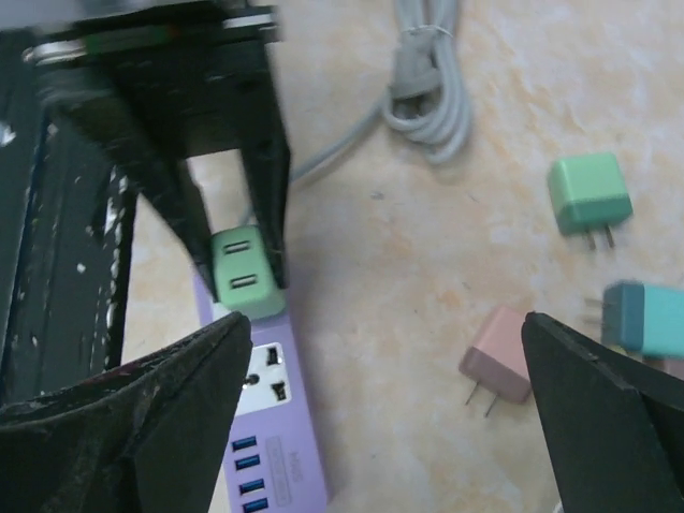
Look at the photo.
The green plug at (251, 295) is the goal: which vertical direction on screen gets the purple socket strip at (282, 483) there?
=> up
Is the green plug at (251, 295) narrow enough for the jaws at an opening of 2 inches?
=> yes
